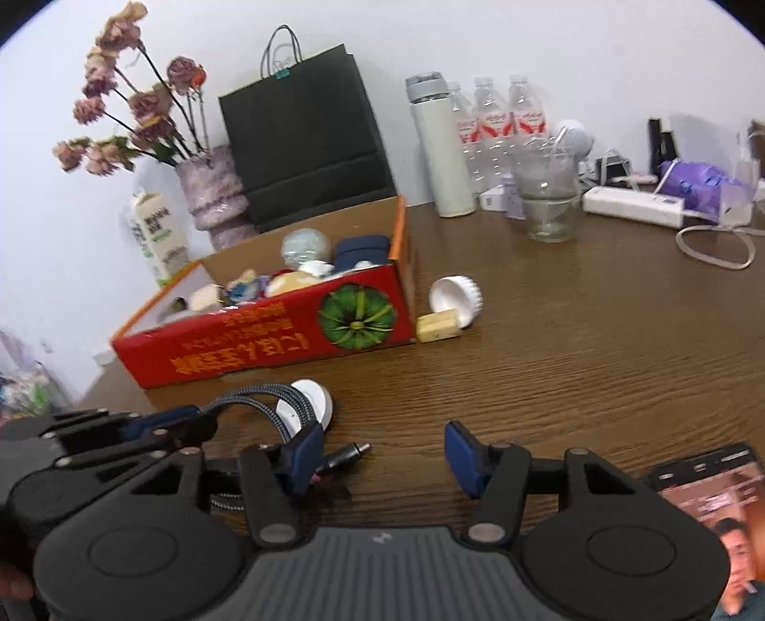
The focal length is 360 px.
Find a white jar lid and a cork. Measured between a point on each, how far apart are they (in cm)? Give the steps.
White jar lid: pixel (457, 299), depth ≈ 27.1 cm
Cork: pixel (438, 325), depth ≈ 26.6 cm
Gap across the image ≈ 2.6 cm
Depth gap = 27.1 - 26.6 = 0.5 cm
Total distance = √(gap across the image² + depth gap²) = √(2.6² + 0.5²) = 2.6 cm
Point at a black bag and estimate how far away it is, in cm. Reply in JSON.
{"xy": [306, 144], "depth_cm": 50.3}
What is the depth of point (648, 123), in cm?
46.3
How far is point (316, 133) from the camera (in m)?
0.49
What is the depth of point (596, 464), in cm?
7.3
